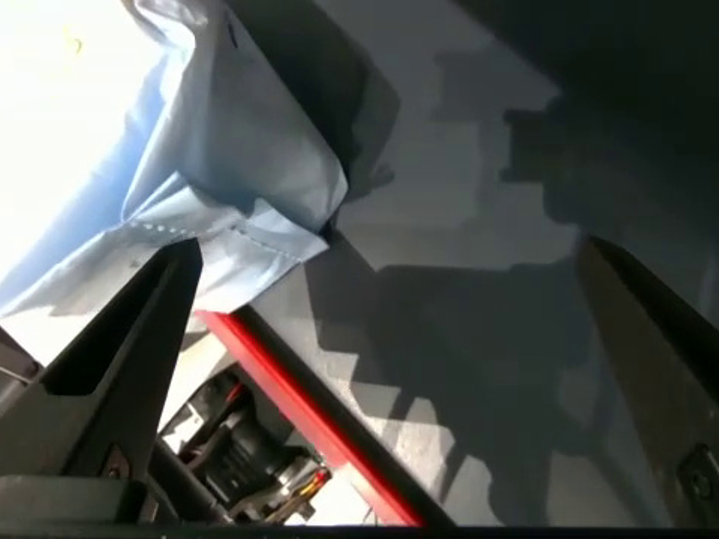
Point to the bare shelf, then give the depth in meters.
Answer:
(501,345), 0.167 meters

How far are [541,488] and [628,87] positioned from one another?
13.3 centimetres

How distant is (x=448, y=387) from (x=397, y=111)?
3.88 inches

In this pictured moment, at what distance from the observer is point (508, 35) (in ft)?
0.56

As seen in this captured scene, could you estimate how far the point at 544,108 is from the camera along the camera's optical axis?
0.546ft

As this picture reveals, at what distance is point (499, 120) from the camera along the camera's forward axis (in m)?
0.17

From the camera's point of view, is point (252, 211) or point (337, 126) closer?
point (252, 211)

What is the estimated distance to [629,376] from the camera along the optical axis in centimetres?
10.3

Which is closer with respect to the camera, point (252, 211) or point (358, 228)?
point (252, 211)

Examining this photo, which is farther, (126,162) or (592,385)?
(592,385)

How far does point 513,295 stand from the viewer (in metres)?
0.17

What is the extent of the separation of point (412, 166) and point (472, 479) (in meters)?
0.11

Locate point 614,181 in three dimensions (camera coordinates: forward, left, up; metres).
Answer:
(0.161, -0.082, 0.028)

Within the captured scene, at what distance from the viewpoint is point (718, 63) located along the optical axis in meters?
0.15

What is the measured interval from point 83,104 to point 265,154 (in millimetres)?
46

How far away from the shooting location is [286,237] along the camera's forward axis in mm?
153

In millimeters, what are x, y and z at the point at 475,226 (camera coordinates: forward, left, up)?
(169, -39, 15)

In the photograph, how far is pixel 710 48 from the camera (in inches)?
6.13
